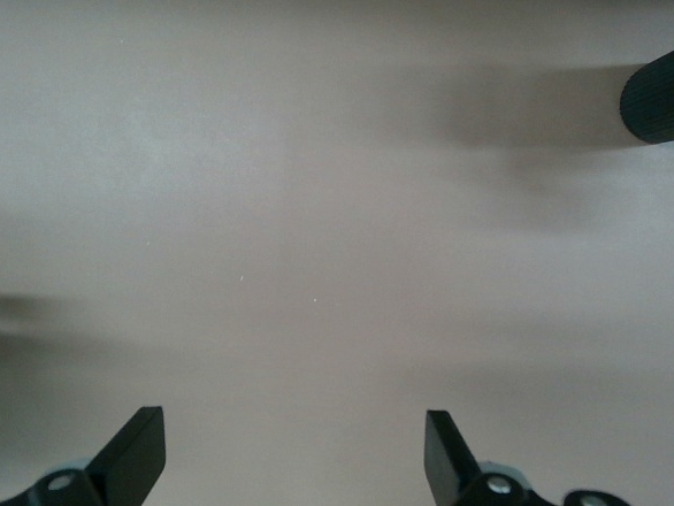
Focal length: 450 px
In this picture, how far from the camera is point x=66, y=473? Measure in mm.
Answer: 111
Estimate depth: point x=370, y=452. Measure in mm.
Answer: 591
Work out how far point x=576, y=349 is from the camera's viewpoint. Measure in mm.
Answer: 569
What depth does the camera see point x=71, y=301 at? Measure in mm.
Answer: 583
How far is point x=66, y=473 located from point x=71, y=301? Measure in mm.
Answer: 552
